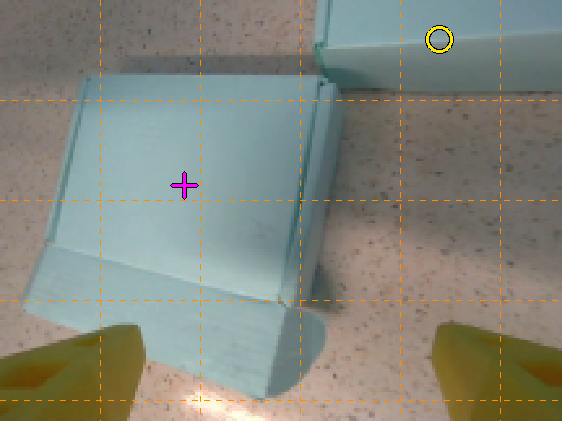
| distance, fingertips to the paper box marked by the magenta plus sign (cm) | 10.3 |
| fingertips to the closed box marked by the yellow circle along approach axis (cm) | 8.7 |
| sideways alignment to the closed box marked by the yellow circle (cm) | 6.2 right |
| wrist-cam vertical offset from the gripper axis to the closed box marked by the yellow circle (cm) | 7.5 up |
